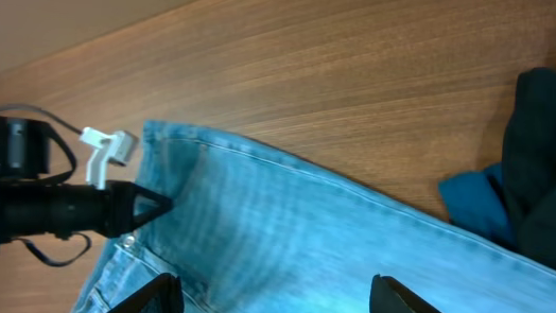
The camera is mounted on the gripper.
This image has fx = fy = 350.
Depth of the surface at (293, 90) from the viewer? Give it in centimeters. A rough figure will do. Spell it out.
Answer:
Forty-six centimetres.
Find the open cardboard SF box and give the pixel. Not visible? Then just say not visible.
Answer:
not visible
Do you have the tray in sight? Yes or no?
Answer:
No.
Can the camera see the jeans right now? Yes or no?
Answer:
Yes.
